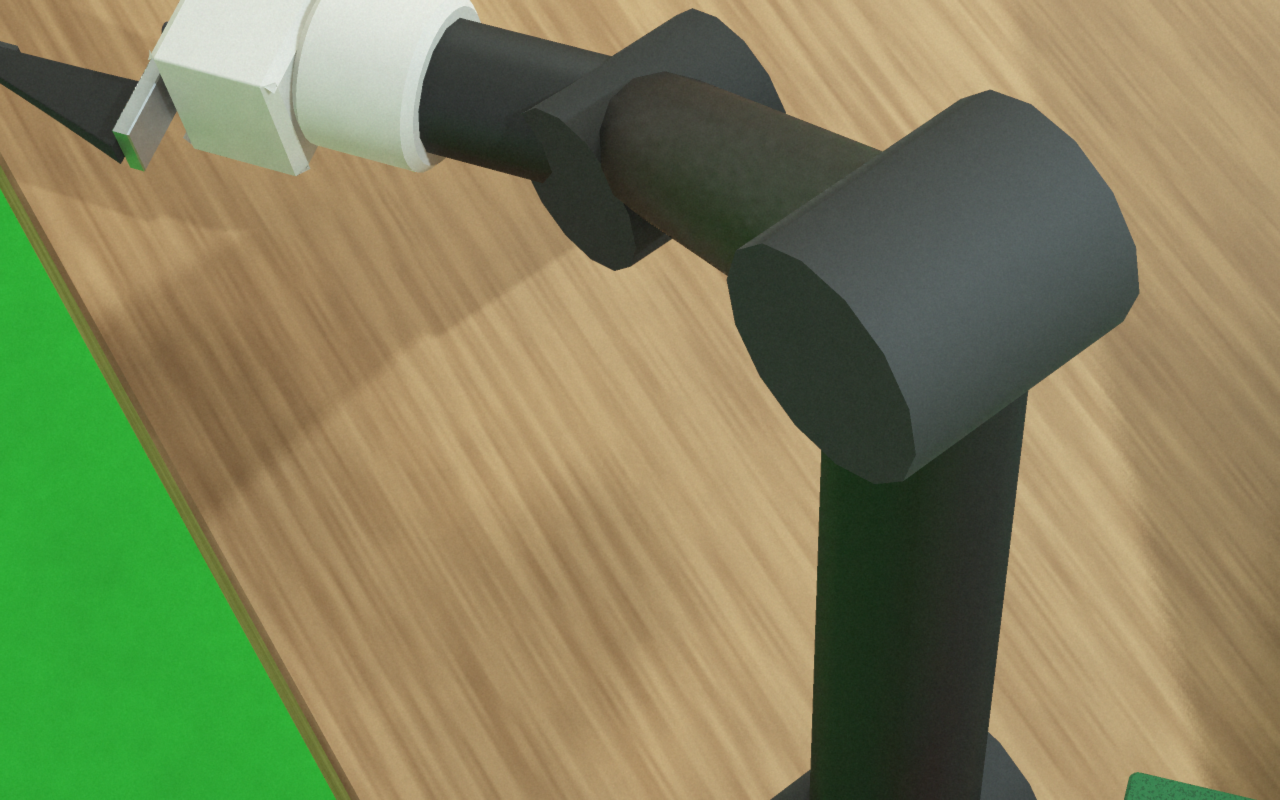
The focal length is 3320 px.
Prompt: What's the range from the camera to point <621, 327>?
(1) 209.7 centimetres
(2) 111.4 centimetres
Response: 2

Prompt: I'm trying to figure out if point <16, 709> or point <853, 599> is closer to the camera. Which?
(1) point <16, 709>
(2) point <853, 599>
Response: 2

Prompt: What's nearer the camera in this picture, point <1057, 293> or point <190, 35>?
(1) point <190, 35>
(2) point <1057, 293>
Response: 2

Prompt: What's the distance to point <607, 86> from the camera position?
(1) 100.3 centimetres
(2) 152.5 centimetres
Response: 1

